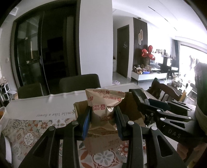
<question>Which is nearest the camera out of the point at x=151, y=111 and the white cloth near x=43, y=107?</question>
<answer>The point at x=151, y=111.</answer>
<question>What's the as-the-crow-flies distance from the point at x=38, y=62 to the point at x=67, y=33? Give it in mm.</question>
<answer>745 mm.</answer>
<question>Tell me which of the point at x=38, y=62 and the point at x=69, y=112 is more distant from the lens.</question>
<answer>The point at x=38, y=62.</answer>
